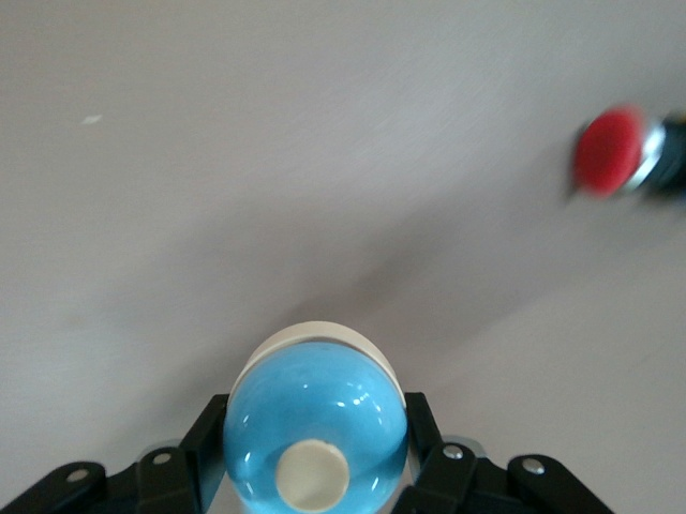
Check whether the distance from the camera to the blue bell @ (316, 439) is below 30 centimeters. Reply YES or NO.
Answer: YES
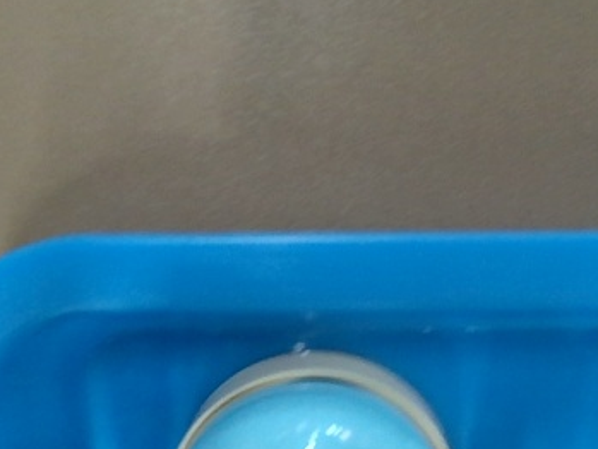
Check whether the distance from the camera to point (297, 228) is below 10 centimeters. Reply YES or NO.
Answer: NO
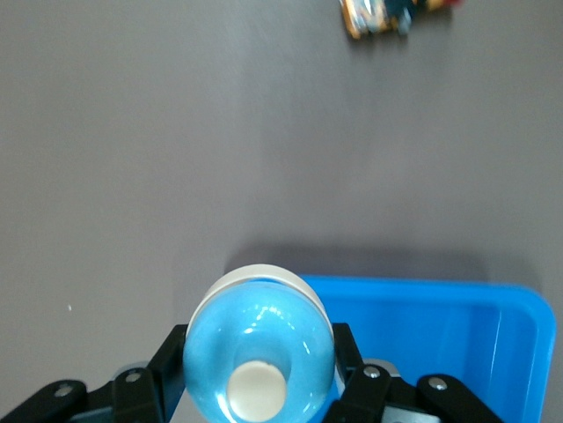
Check whether the distance from the camera to point (398, 75) is below 20 centimeters. Reply YES or NO.
Answer: NO
